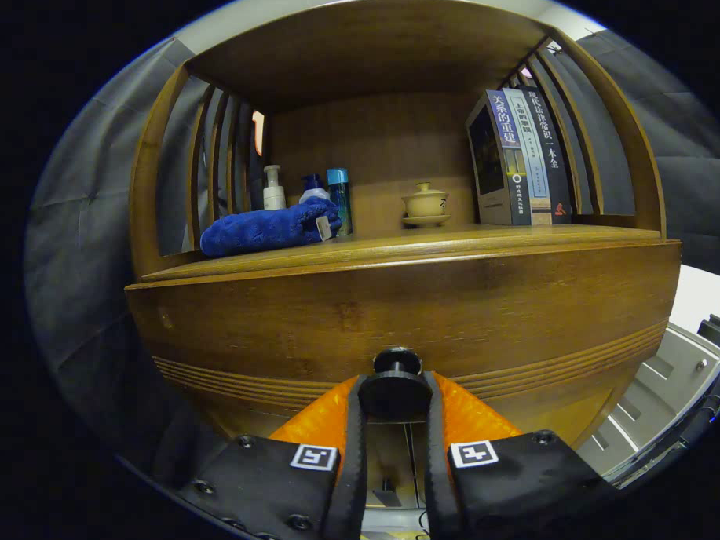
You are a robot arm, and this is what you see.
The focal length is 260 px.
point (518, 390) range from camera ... 15 centimeters
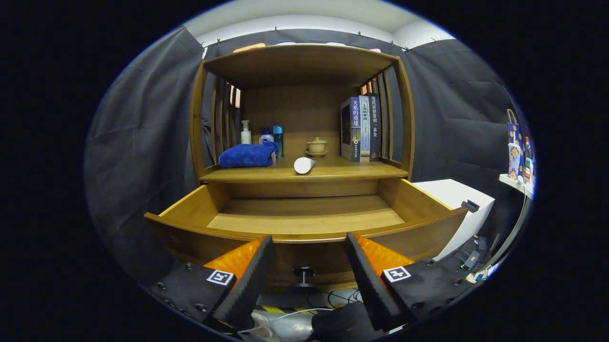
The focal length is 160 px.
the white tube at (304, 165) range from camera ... 36 centimeters
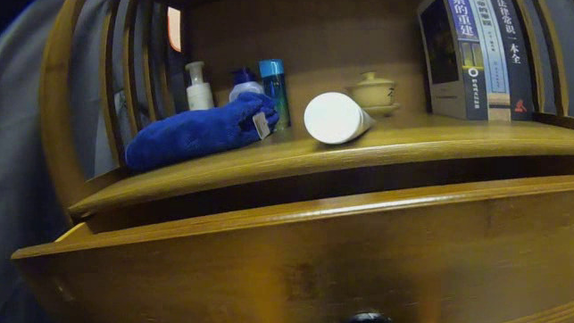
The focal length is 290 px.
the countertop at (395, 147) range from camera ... 19 centimeters
